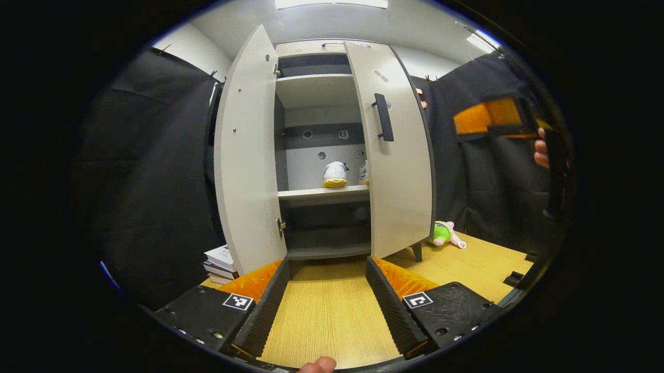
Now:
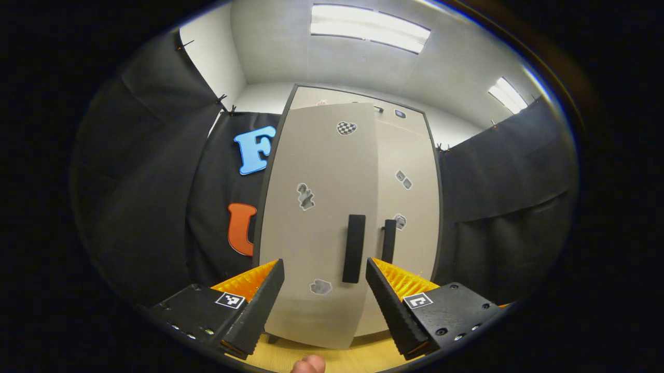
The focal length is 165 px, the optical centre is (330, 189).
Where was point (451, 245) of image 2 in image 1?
[459, 166]
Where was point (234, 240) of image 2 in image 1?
hidden
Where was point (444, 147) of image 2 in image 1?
[432, 78]
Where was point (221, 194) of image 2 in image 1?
hidden
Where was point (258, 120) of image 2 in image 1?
hidden
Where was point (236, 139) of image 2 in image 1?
hidden
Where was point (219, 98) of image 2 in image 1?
[210, 74]
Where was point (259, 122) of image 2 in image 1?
hidden
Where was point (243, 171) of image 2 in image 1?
hidden
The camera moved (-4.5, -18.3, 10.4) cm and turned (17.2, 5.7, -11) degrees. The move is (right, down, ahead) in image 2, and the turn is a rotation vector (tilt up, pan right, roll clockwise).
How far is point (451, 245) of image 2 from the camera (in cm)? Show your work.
In image 1: (459, 166)
Lens distortion: too large to triangulate
Depth by eye: about 88.0 cm
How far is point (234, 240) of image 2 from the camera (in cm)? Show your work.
In image 1: hidden, so can't triangulate
Depth by eye: about 66.7 cm
